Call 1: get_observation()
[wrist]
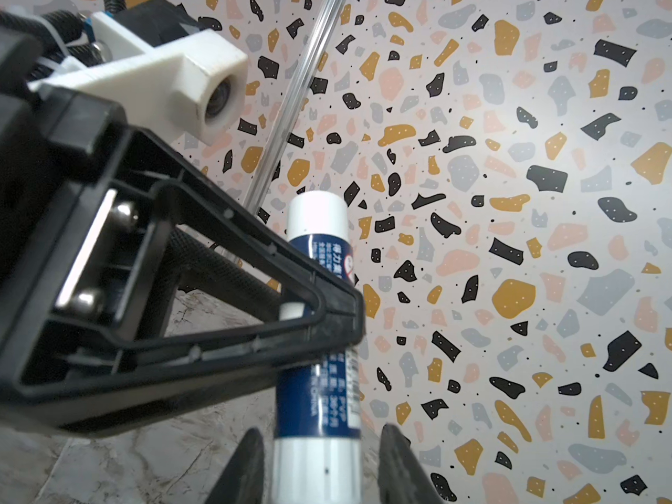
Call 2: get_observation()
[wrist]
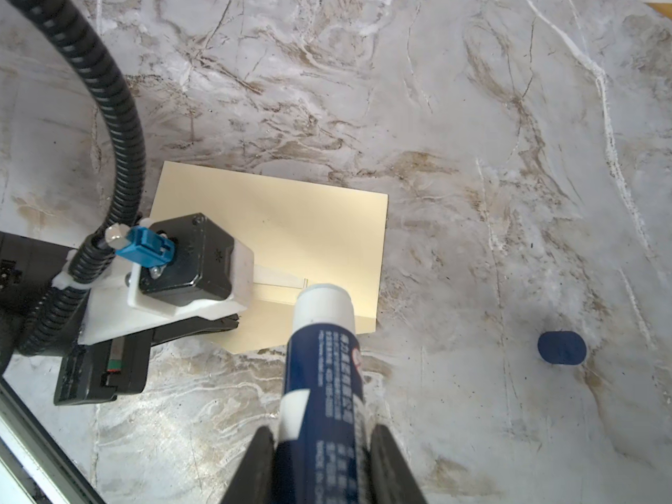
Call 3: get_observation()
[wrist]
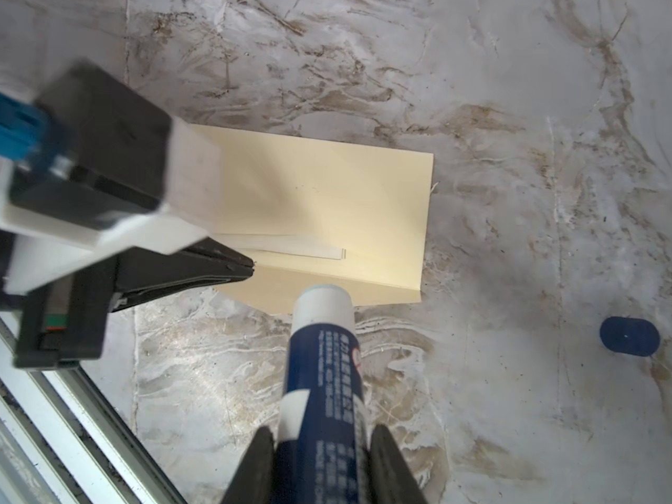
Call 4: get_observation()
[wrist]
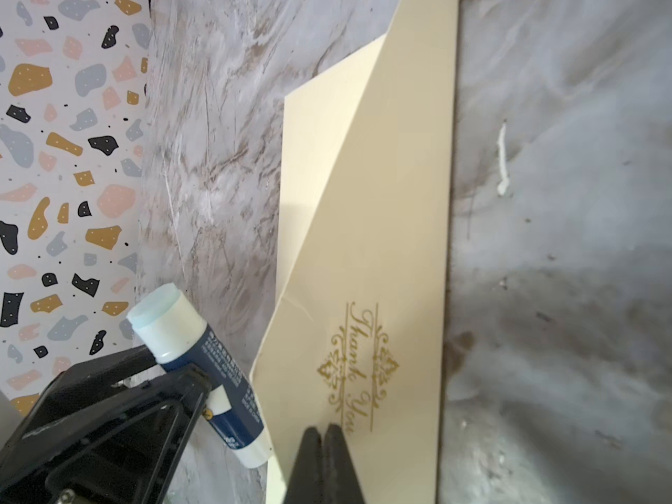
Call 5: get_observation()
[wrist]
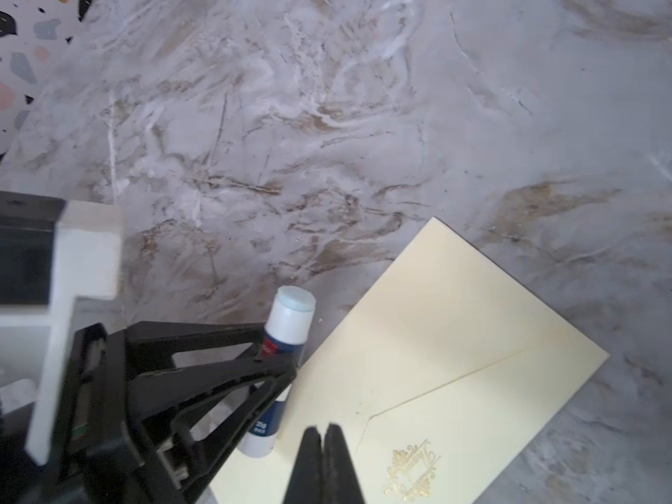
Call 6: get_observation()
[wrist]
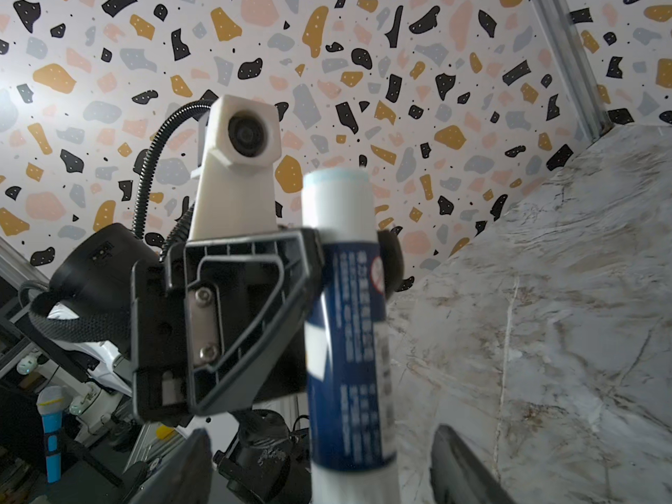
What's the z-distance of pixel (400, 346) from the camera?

The depth is 60.3 cm.

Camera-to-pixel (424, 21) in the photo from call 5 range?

Maybe 26.9 cm.

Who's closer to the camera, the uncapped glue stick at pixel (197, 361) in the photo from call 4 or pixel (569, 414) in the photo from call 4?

Pixel (569, 414) in the photo from call 4 sits closer.

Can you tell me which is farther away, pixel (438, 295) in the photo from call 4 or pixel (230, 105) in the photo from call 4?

It would be pixel (230, 105) in the photo from call 4.

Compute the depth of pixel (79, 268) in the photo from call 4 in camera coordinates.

Depth: 59.9 cm.

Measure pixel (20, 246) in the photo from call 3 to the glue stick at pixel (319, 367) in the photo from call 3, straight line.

About 12.5 cm apart.

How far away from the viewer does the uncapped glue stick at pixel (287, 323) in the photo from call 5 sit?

Approximately 18.9 cm.

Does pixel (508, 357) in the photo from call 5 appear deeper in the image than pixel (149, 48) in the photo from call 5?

no

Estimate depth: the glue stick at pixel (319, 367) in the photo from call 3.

10.3 cm or so.

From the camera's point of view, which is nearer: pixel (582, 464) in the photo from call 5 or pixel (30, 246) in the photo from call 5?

Looks like pixel (30, 246) in the photo from call 5.

